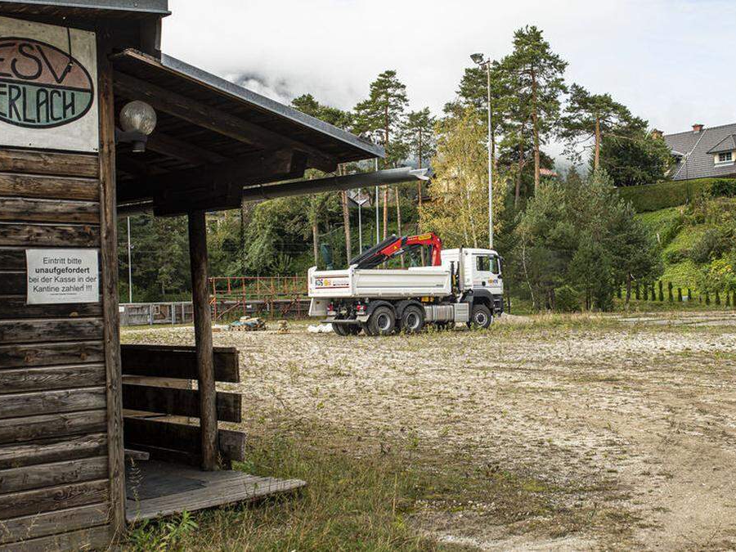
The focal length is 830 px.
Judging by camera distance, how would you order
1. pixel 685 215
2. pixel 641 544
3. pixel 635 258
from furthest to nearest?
1. pixel 685 215
2. pixel 635 258
3. pixel 641 544

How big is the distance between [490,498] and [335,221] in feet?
203

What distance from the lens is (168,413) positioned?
7358 millimetres

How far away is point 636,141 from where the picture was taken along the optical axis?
59.0m

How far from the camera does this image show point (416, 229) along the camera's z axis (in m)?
63.8

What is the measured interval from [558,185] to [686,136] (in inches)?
1469

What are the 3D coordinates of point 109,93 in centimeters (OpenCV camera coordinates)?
(-168, -119, 548)

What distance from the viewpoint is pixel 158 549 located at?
4.97m

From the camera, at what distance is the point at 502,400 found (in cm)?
1158

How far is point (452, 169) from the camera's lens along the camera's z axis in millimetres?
44290

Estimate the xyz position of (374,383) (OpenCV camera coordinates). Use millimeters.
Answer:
(104, 1780, 13671)

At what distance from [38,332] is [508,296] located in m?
32.6

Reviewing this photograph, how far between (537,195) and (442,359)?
2426 centimetres

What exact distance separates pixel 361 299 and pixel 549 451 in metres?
17.9

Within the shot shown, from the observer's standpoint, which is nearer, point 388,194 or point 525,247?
point 525,247

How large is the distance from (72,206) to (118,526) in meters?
2.00

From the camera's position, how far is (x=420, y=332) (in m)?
26.8

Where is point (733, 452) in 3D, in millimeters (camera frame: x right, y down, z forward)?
(3506, 1693, 7805)

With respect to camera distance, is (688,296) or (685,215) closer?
(688,296)

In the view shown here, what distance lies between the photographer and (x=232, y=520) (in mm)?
5616

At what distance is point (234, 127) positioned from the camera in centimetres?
644

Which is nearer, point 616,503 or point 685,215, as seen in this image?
point 616,503

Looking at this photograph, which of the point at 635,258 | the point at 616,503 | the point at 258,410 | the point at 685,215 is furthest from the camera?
the point at 685,215
